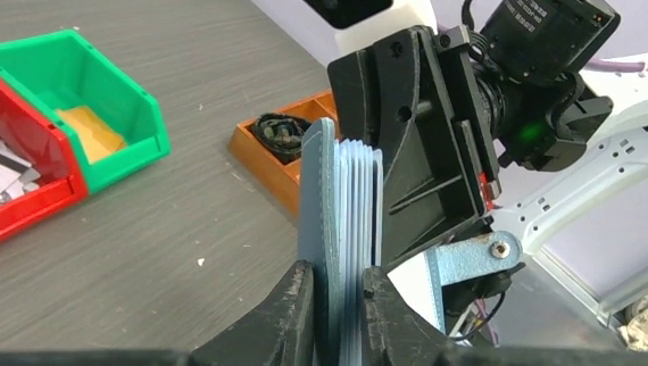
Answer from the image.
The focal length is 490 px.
Let me know the depth of point x=596, y=180. Use mm. Leave out the unit. Answer: 517
Let me know the depth of point x=240, y=271. Use mm. Leave out the unit. Answer: 573
Let me know the depth of point x=620, y=341. Use mm. Leave out the unit. Answer: 810
Let me know the depth of point x=249, y=299. Use mm. Leave out the unit. Answer: 554
Let me know the depth of point x=555, y=28. Use mm. Leave out the unit. Answer: 268
Let me know the depth of point x=443, y=94. Use mm. Leave out the unit. Answer: 239
